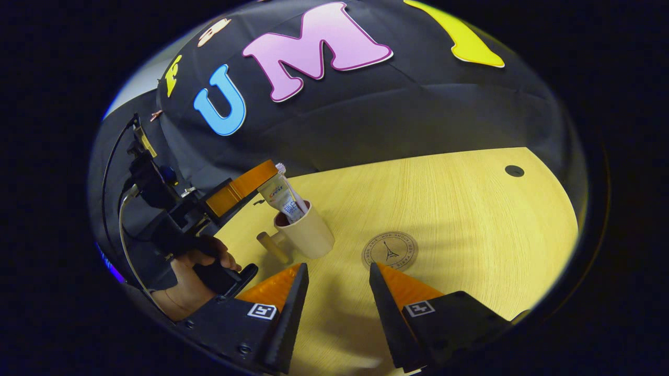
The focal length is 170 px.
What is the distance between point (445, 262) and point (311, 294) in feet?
0.669

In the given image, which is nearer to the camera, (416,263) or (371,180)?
(416,263)

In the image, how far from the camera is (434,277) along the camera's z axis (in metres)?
0.161

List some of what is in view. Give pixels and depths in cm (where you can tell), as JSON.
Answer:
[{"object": "cup", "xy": [306, 237], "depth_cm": 26.4}, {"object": "desktop", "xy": [444, 209], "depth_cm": 25.0}, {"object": "toothbrush", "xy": [288, 184]}, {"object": "coaster", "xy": [390, 251], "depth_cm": 23.3}]

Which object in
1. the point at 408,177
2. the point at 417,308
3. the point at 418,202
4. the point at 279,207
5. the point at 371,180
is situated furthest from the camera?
the point at 371,180

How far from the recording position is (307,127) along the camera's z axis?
485 millimetres

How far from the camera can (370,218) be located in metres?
0.321

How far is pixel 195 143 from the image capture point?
718 mm

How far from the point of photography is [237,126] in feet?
1.783

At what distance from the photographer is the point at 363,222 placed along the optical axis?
319 millimetres

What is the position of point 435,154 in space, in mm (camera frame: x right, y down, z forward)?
(286, -126, 410)

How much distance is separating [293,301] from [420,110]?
0.458 m

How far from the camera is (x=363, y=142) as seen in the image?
1.557 feet

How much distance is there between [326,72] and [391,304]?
48.9cm

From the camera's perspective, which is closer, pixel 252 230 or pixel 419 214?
pixel 419 214

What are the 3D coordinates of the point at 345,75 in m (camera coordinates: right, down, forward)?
(0.024, -0.326, 0.316)

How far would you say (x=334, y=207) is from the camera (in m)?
0.411

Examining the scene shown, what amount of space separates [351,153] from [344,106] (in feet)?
0.590
